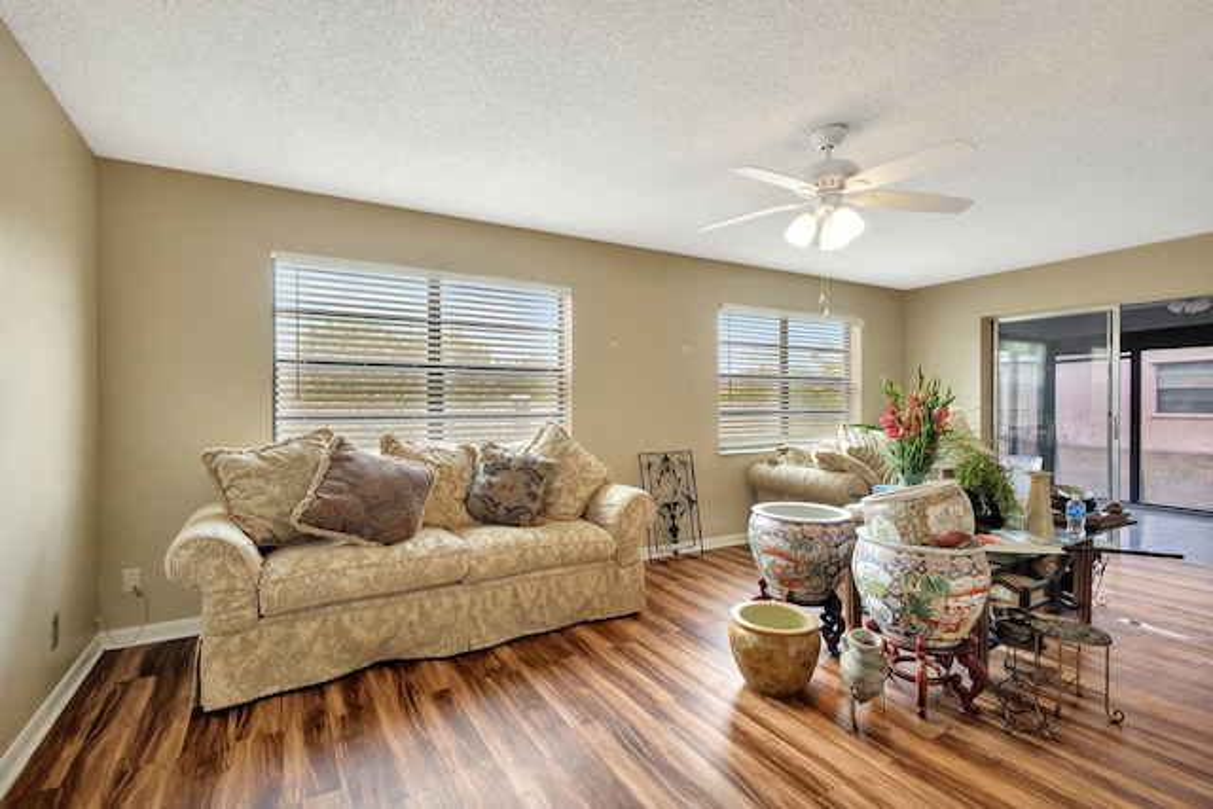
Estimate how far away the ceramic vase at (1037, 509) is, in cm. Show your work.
Endpoints: (1039, 470), (1039, 539)
Physical span ≈ 30.3 cm
Apparent span = 539 - 470 = 69 px
Focal length ≈ 570 px
Depth = focal length × physical span / apparent span = 570 × 30.3 / 69 = 250.3 cm
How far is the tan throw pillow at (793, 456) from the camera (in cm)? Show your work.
Endpoints: (776, 459), (814, 461)
Physical span ≈ 32.3 cm
Apparent span = √((814 - 776)² + (461 - 459)²) = 38 px
Depth = focal length × physical span / apparent span = 570 × 32.3 / 38 = 484.5 cm
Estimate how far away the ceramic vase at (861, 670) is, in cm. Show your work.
Endpoints: (855, 629), (872, 700)
Physical span ≈ 26.7 cm
Apparent span = √((872 - 855)² + (700 - 629)²) = 73 px
Depth = focal length × physical span / apparent span = 570 × 26.7 / 73 = 208.5 cm
